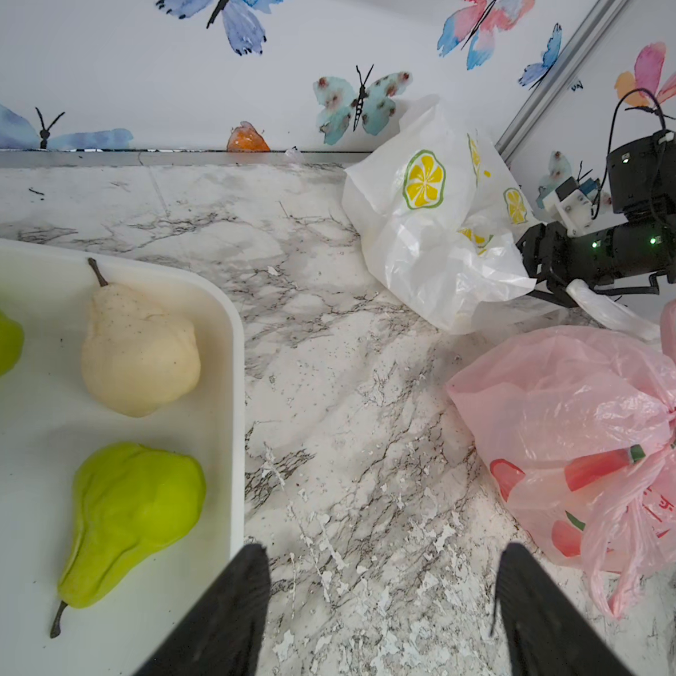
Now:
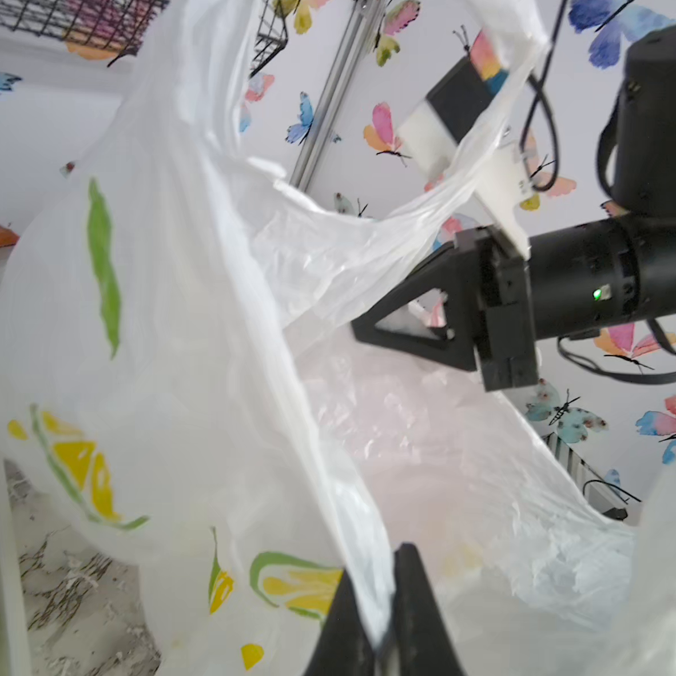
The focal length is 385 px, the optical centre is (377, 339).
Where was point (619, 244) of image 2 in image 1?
moved
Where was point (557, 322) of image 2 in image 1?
moved
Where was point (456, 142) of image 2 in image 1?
moved
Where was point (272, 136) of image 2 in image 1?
[506, 74]
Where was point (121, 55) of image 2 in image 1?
out of view
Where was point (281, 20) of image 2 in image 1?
out of view
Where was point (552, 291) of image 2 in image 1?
moved
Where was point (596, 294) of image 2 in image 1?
moved
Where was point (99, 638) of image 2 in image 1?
[280, 533]
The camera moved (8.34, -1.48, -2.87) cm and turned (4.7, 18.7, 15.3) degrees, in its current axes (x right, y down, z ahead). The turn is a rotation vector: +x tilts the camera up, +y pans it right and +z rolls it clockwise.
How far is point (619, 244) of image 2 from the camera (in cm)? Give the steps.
Match in image 1: it moved, so can't triangulate
Depth ≈ 18.3 cm
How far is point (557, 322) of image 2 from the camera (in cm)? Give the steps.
Match in image 1: it moved, so can't triangulate
Depth ≈ 19.1 cm
